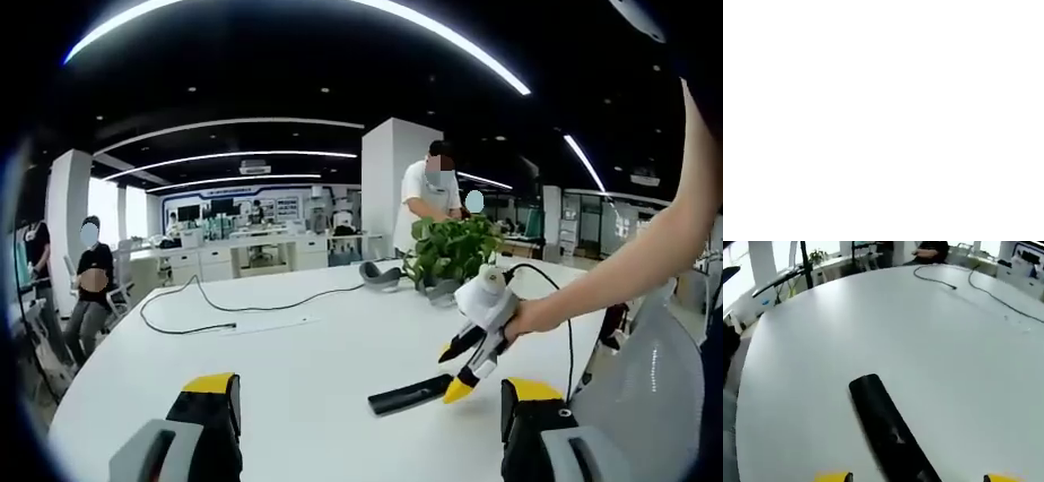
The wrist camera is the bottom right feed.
[request] In this image, which is closer: the spot at pixel x=906, y=326 or the white table at x=978, y=349?
[reply] white table at x=978, y=349
[request] Is the remote at x=896, y=443 nearer the camera than the spot at pixel x=785, y=393, or is it the reverse?
[reply] remote at x=896, y=443
[request] Can you tell how far the spot at pixel x=984, y=432 is from the camera, in millimetres? Just the number.
[reply] 134
[request] If I drew a straight line from the white table at x=978, y=349 to the remote at x=896, y=443, how long would it be, in millimetres? Just the number.
[reply] 198
[request] Depth to the spot at pixel x=882, y=303, please. In millimetres, please. Just the number.
[reply] 388
